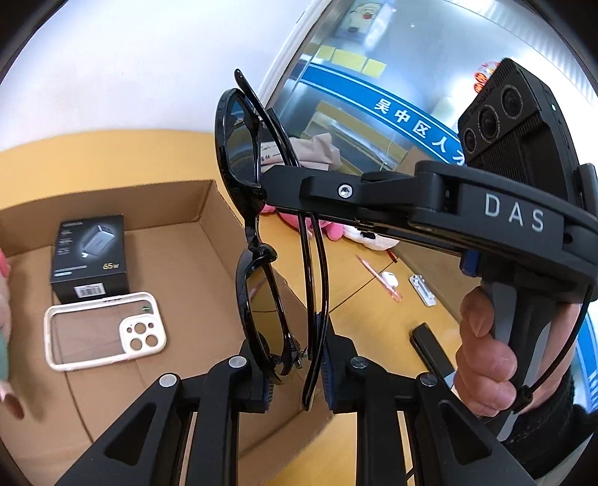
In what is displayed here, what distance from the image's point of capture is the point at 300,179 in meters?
0.084

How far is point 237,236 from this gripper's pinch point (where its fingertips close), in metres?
0.193

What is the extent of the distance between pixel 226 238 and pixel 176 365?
7.26 inches

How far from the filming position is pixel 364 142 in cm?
71.2

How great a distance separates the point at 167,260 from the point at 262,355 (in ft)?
0.900

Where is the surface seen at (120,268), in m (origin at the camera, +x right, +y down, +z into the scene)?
(-0.188, 0.012, 0.195)

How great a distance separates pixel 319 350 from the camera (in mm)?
93

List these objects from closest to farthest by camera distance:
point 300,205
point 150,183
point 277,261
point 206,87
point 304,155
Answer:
point 300,205 < point 150,183 < point 277,261 < point 304,155 < point 206,87

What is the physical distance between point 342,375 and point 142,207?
33.4 cm

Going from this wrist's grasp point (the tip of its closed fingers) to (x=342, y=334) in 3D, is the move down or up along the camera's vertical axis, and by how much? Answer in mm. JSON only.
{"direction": "down", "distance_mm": 90}

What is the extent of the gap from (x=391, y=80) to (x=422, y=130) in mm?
221

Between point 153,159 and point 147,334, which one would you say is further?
point 153,159

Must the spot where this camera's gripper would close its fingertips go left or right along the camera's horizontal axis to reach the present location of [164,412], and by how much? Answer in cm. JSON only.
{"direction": "left", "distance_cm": 3.7}

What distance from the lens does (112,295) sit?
0.205 m

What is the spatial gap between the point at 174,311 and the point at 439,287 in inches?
29.01

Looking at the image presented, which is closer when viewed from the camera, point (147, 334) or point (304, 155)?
point (147, 334)

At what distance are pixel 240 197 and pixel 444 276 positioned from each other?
2.436ft

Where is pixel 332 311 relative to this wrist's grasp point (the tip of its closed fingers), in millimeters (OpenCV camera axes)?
(63, 58, 251)

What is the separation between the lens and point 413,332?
42.0 cm

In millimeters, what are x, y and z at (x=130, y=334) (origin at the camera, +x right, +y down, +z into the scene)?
(-176, 82, 189)

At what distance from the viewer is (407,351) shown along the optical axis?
394 mm

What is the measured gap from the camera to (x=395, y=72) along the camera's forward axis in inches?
21.61

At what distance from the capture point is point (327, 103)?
750 mm

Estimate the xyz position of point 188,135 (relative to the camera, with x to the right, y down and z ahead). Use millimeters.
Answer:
(-379, -433, 667)

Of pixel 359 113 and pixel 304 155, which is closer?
pixel 304 155

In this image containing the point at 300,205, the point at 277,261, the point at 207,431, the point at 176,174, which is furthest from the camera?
the point at 176,174

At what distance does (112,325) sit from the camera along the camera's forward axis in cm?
18.6
